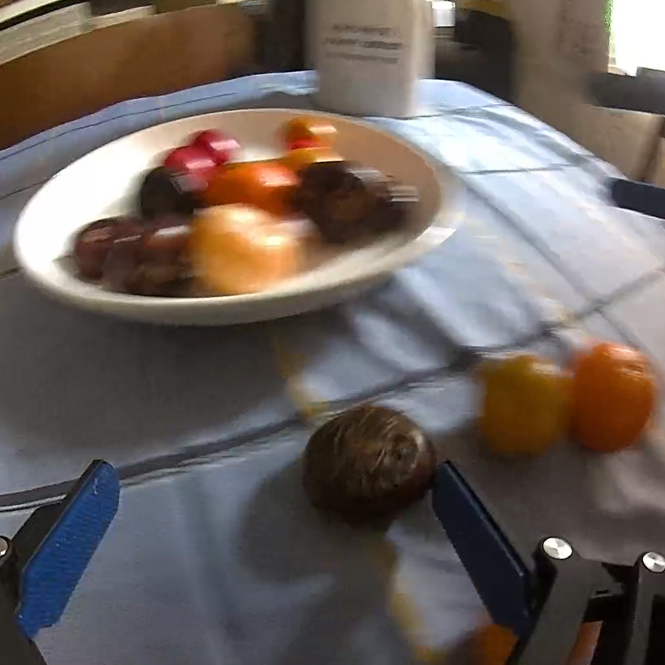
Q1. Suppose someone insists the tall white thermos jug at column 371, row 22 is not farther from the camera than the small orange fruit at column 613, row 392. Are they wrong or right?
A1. wrong

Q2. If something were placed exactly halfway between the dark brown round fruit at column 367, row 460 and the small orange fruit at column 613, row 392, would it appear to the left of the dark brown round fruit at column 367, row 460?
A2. no

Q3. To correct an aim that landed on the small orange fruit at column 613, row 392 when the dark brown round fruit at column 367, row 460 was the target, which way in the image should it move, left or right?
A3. left

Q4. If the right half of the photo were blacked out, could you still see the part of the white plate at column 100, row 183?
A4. yes

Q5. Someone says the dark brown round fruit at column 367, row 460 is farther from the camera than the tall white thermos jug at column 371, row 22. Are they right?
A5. no

